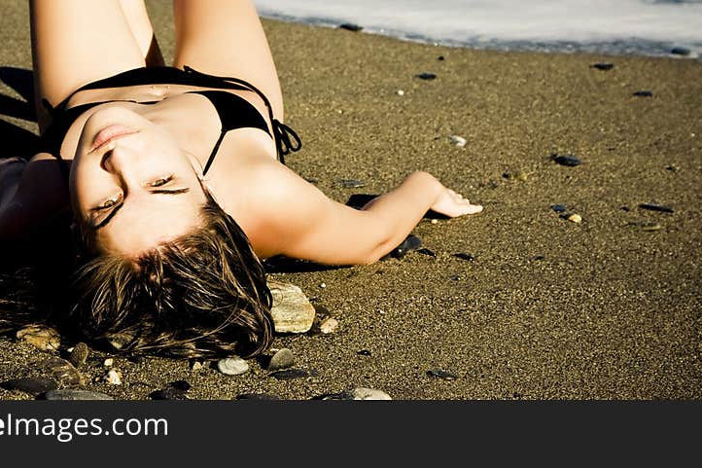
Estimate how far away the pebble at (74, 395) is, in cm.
306.2
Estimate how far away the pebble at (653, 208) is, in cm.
453.9
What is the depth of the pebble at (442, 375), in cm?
331.8
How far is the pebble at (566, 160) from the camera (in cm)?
495.3
